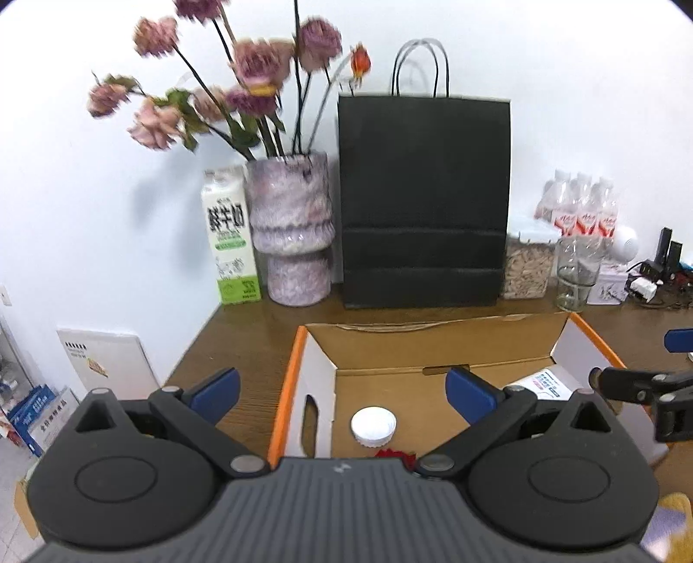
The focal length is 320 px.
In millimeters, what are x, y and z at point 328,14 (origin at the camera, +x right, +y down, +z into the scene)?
(-26, -482, 413)

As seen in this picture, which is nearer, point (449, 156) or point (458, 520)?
point (458, 520)

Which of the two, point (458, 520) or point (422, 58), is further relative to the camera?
point (422, 58)

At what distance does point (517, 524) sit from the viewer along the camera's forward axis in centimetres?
3.8

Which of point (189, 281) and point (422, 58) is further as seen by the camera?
point (189, 281)

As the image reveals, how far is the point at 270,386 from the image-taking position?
1.199 ft

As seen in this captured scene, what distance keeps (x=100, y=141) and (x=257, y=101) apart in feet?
1.683

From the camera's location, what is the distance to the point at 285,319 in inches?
19.80

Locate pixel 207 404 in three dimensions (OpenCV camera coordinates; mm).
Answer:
(-51, 43, 109)

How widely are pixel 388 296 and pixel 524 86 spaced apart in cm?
47.0

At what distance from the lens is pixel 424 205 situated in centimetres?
45.4

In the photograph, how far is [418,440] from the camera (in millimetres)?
282

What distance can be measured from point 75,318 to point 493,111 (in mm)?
1176

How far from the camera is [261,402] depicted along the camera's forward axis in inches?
13.48

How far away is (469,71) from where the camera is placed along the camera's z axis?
17.41 inches

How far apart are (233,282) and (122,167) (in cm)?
39.2

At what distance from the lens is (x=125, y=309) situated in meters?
0.718
